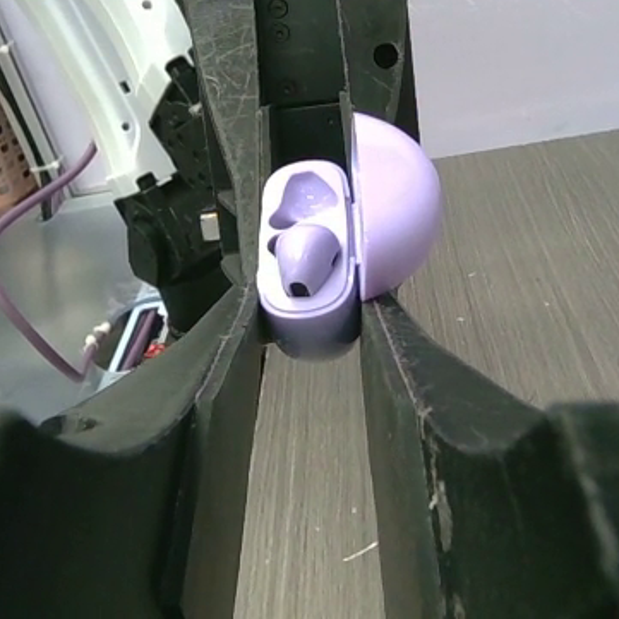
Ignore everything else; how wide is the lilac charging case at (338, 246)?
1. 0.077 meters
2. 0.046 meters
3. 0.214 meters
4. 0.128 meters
2. 0.046 meters

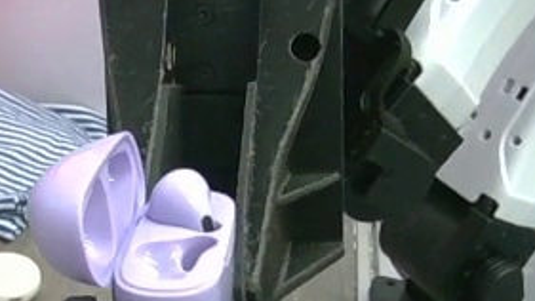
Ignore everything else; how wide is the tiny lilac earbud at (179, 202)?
0.013 meters.

